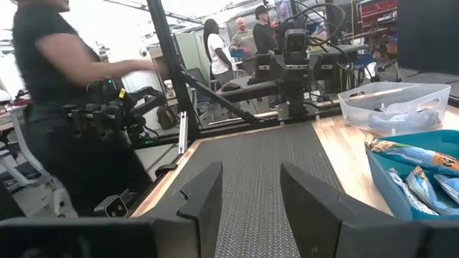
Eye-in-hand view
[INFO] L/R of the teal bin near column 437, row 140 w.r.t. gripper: Right
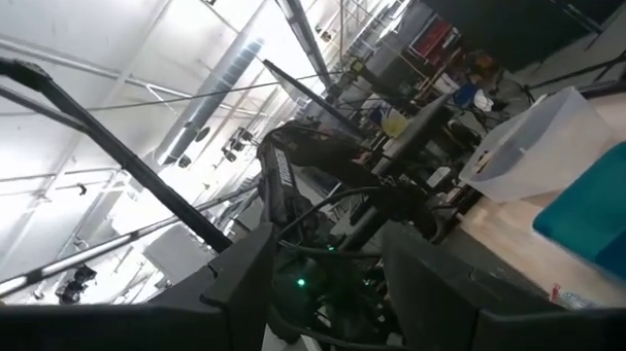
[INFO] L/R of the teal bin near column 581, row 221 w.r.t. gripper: Right
